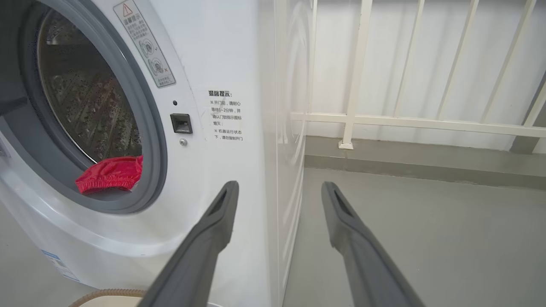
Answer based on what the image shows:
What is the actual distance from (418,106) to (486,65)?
0.278 m

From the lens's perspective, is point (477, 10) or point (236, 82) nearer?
point (236, 82)

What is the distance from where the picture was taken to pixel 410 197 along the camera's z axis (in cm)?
77.3

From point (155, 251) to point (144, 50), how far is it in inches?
11.22

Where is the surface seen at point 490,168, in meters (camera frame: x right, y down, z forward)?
(0.917, 0.065, 0.844)

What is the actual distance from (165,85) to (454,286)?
71.2cm

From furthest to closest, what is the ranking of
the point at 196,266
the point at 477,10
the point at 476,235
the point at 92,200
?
1. the point at 477,10
2. the point at 476,235
3. the point at 92,200
4. the point at 196,266

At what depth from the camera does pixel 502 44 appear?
744 millimetres

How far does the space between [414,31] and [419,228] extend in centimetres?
69.3

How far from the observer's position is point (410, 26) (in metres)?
0.792

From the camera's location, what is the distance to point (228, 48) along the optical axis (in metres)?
0.156

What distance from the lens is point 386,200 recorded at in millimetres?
763

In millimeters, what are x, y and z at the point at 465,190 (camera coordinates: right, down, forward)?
(754, 147, 793)

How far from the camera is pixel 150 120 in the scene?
0.734 ft

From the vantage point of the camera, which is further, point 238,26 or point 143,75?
point 143,75

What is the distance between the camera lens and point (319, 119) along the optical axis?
0.929 meters

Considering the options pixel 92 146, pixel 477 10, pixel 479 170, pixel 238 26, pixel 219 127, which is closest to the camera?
pixel 238 26

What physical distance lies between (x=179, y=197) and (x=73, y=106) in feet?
1.219

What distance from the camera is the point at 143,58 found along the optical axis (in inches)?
7.65

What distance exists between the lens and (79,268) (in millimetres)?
431

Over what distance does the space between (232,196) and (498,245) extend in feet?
2.779

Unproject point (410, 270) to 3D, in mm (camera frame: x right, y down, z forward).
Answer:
(351, 298, 520)

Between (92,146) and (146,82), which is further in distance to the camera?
(92,146)
